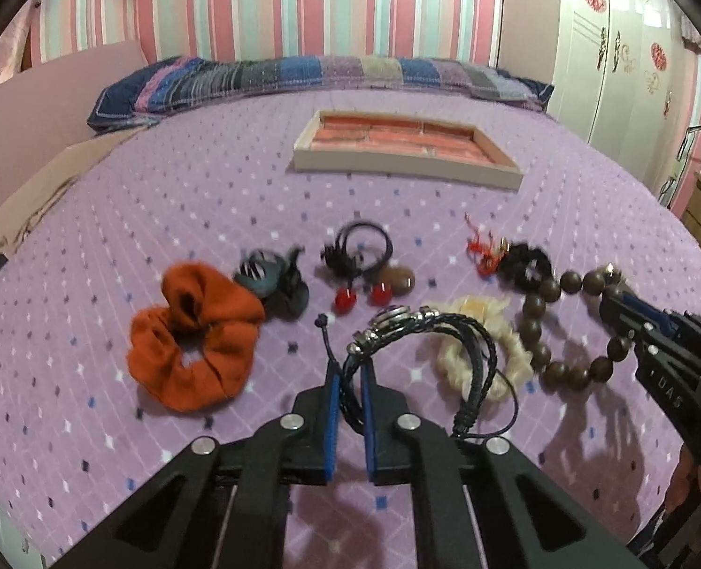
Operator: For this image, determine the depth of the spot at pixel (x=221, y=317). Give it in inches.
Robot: 6.0 in
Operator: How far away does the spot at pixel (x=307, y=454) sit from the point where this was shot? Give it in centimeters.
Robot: 6.4 cm
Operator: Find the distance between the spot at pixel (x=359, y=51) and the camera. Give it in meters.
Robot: 1.312 m
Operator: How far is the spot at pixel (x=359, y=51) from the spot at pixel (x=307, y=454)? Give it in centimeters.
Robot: 190.5 cm
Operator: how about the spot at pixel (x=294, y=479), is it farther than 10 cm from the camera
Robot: no
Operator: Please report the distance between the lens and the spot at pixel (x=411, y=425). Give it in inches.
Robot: 2.8 in
